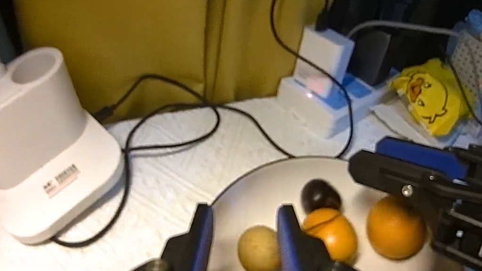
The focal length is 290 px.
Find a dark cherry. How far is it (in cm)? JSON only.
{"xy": [319, 194], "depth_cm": 17.2}
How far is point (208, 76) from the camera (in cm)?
26.3
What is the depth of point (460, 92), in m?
0.242
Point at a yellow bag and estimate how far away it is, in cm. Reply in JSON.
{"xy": [431, 88], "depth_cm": 25.3}
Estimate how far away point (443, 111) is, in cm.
24.8
